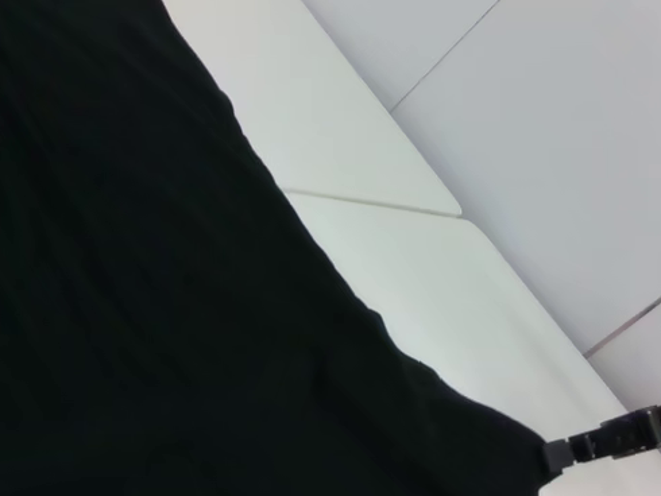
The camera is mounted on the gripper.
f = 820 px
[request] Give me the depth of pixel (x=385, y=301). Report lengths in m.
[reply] 0.620 metres.
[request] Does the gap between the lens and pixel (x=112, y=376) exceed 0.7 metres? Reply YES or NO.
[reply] NO.
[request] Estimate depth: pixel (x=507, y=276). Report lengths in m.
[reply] 0.872 metres.
